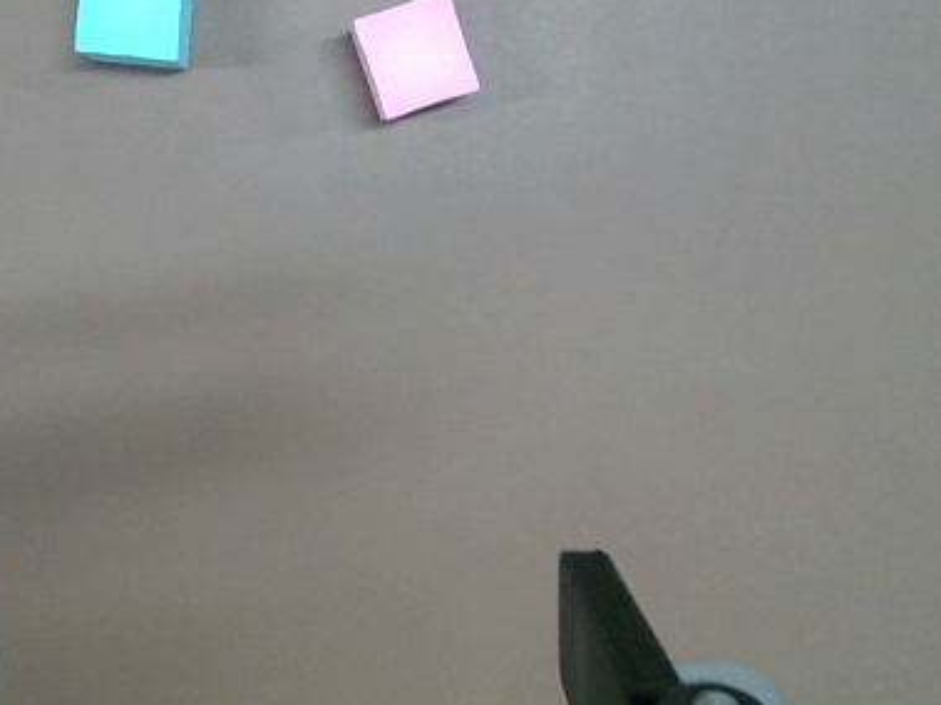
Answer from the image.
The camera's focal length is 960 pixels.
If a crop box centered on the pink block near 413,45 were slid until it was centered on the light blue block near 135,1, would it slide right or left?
left
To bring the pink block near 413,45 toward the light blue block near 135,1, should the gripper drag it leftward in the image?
yes
